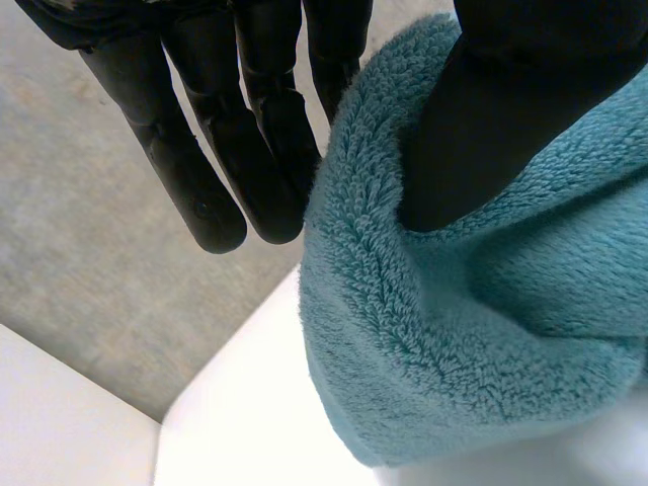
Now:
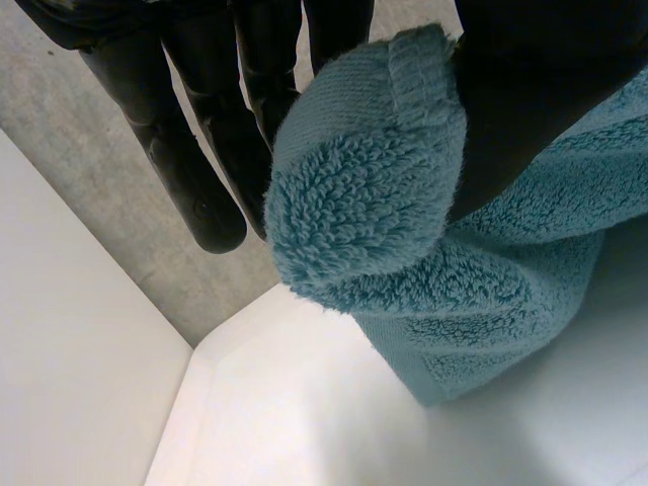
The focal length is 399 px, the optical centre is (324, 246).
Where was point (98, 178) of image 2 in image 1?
[15, 274]
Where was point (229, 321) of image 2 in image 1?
[191, 386]
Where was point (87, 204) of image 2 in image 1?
[8, 304]
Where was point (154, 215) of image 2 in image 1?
[87, 298]
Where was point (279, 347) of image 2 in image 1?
[248, 412]
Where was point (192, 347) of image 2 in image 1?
[158, 422]
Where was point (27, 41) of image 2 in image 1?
out of view
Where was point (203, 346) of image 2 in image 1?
[169, 420]
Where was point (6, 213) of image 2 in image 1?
out of view
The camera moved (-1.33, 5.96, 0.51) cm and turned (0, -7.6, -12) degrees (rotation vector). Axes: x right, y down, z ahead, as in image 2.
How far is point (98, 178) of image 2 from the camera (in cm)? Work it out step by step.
Same point in image 1: (15, 274)
Lens distortion: small
Without the rotation = (15, 274) rotated by (0, 7.6, 12) degrees = (93, 218)
Disparity in y = 218 - 178 = 40 px
Pixels from centre = 218 - 246 = -28 px
Depth = (focal length * move down - pixels from centre * move ahead) / disparity = (399 * 5.96 - (-28) * 0.51) / 40 = (2378.04 - (-14.28)) / 40 = 2392.32 / 40 = 59.8 cm
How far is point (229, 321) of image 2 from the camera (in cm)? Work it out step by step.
Same point in image 1: (191, 386)
Lens distortion: small
Without the rotation = (191, 386) rotated by (0, 7.6, 12) degrees = (222, 356)
Disparity in y = 356 - 321 = 35 px
Pixels from centre = 356 - 246 = 110 px
Depth = (focal length * move down - pixels from centre * move ahead) / disparity = (399 * 5.96 - 110 * 0.51) / 35 = (2378.04 - 56.1) / 35 = 2321.94 / 35 = 66.3 cm
